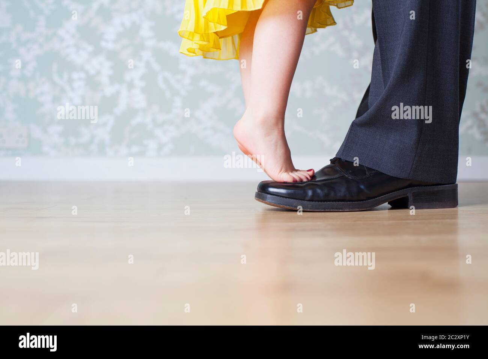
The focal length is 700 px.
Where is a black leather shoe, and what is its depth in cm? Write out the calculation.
Location: (355, 191)
Endpoints: (255, 192), (456, 192)
Size in pixels = 456 - 255 = 201 px
True size ≈ 30.1 cm
Distance from the camera = focal length * true size / size in pixels = 700 * 30.1 / 201 = 104.8 cm
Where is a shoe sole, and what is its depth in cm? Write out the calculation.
Location: (392, 199)
Endpoints: (255, 199), (456, 196)
Size in pixels = sqrt((456 - 255)^2 + (199 - 196)^2) = 201 px
True size ≈ 30.4 cm
Distance from the camera = focal length * true size / size in pixels = 700 * 30.4 / 201 = 105.9 cm
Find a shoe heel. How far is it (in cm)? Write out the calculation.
Location: (429, 198)
Endpoints: (388, 203), (457, 194)
Size in pixels = sqrt((457 - 388)^2 + (203 - 194)^2) = 70 px
True size ≈ 10.7 cm
Distance from the camera = focal length * true size / size in pixels = 700 * 10.7 / 70 = 107.0 cm
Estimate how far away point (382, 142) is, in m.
1.055
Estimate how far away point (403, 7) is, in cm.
104.2
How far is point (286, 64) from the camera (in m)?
1.084
